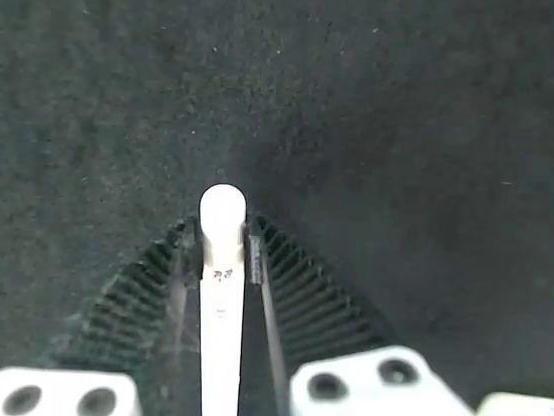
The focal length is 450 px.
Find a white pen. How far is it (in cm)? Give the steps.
Pixel: (222, 266)
Edge pixels: (200, 299), (243, 299)
Apparent size = 243 - 200 = 43 px
Real size: about 1.3 cm
Distance from the camera = focal length * real size / apparent size = 450 * 1.3 / 43 = 13.6 cm
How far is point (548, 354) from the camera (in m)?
0.172
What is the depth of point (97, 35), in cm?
12.2
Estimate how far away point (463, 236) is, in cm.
15.1
